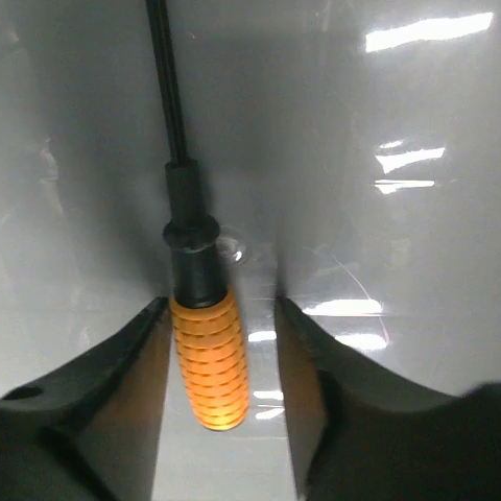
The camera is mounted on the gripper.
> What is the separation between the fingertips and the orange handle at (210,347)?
16 millimeters
